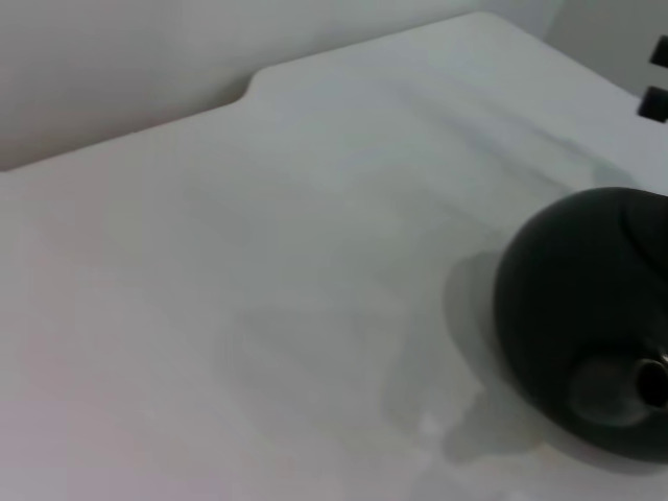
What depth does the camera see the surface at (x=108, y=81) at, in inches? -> 13.7 inches.
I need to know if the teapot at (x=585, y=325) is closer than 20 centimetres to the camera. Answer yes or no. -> No
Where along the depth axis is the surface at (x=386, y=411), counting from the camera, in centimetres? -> Somewhere near 27.1 centimetres.
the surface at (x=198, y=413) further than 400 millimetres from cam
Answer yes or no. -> No
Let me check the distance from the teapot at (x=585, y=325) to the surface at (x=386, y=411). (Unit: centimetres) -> My estimate is 8.8 centimetres.
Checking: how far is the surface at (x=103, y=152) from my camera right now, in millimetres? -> Depth: 340 millimetres.
